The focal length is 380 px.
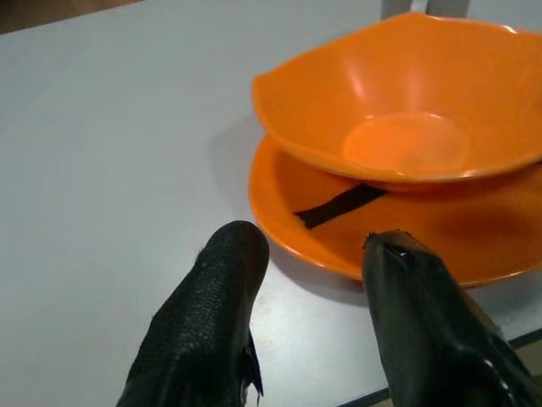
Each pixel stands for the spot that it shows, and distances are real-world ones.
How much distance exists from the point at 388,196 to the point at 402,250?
17.2 centimetres

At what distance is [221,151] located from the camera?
0.32m

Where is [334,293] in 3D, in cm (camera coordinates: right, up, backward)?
(3.6, -5.1, -21.0)

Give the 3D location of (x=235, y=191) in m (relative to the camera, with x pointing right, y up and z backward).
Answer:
(-0.027, 0.009, -0.281)

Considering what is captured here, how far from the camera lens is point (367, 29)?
0.29 m

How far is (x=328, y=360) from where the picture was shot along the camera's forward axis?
18.8 centimetres

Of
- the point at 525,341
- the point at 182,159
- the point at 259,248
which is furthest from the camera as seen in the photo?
the point at 182,159

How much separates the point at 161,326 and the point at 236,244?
2.5 cm

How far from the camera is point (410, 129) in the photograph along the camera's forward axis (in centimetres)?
28.5

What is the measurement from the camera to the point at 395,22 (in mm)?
289

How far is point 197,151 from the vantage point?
1.072 feet

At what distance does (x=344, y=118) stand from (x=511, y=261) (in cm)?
15.8

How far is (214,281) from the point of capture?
69 mm

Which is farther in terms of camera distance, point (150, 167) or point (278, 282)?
point (150, 167)

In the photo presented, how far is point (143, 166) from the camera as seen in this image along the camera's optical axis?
32.6cm

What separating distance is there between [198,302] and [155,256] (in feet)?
0.67

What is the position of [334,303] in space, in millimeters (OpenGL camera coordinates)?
(35, -55, -206)

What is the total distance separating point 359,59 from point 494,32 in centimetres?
9.4

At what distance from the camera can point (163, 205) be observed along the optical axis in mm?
288

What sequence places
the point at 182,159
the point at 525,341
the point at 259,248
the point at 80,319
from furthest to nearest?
the point at 182,159, the point at 80,319, the point at 525,341, the point at 259,248

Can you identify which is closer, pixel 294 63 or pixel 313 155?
pixel 313 155

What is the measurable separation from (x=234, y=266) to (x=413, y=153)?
0.23 meters
